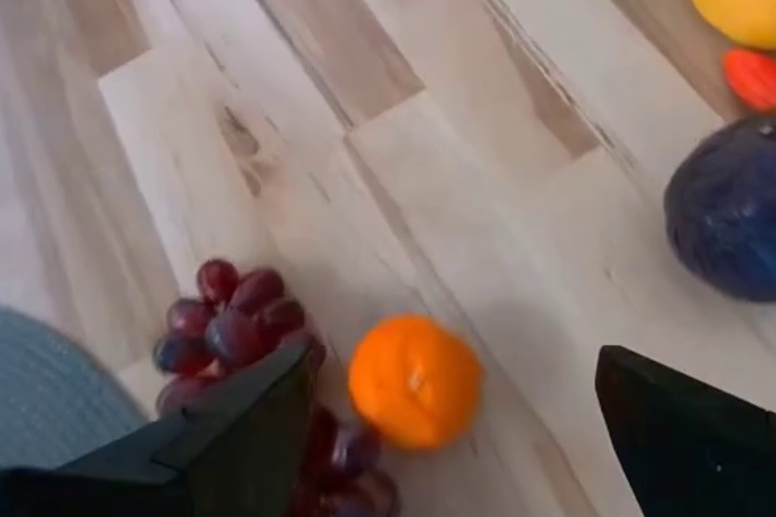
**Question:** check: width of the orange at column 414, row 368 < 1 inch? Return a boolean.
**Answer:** False

